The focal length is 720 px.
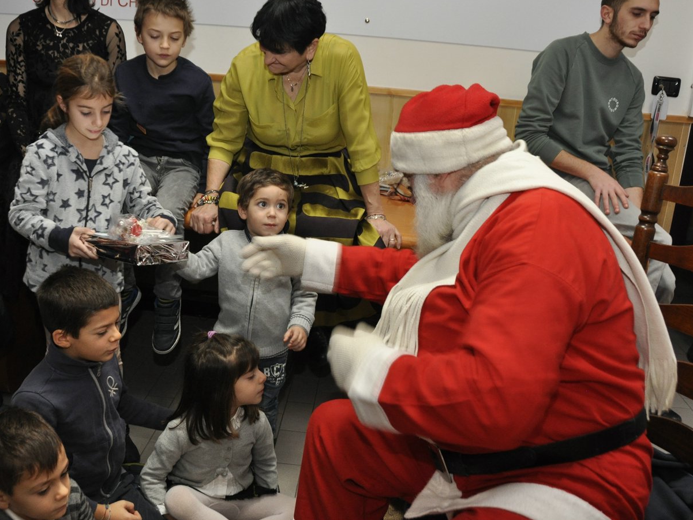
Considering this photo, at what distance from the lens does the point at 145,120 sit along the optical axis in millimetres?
3395

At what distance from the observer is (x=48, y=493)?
178 cm

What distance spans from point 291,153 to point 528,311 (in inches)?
80.6

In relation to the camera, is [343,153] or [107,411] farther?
[343,153]

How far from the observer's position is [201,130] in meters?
3.52

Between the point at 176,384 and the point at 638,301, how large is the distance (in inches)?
93.9

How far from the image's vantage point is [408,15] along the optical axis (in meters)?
4.13

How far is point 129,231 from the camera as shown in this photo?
2733 mm

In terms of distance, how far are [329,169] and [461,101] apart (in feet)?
5.13

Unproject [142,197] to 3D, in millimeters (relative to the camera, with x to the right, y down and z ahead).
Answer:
(-855, -263, 2979)

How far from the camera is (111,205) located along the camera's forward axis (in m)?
2.89

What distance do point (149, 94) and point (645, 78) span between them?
111 inches

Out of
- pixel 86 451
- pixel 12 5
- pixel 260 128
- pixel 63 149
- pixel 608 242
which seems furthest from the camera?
pixel 12 5

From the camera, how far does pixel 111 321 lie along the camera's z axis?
89.2 inches

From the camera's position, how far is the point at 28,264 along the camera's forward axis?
9.50 ft

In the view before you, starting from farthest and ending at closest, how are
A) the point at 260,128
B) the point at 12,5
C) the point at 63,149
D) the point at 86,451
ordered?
the point at 12,5 > the point at 260,128 > the point at 63,149 > the point at 86,451

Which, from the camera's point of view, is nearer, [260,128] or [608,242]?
[608,242]

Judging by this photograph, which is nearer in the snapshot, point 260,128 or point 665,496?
point 665,496

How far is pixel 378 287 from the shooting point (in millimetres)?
2234

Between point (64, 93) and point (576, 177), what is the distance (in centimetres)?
236

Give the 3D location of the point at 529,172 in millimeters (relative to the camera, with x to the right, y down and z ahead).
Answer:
(453, -216, 1803)

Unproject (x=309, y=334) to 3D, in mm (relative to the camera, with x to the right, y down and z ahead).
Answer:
(-195, 390, 3786)

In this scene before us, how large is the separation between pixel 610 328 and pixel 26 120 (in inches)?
109
